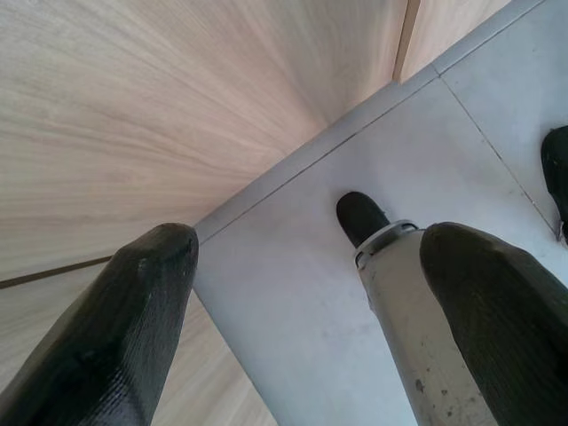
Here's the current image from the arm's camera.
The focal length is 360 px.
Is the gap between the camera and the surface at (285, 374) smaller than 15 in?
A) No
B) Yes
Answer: A
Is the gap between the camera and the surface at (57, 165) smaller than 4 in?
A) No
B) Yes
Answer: A
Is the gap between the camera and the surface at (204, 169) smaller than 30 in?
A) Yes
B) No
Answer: A
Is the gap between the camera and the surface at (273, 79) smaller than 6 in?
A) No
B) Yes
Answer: A
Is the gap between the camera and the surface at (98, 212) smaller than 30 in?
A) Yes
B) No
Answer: A
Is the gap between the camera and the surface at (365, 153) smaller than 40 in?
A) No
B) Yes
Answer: B
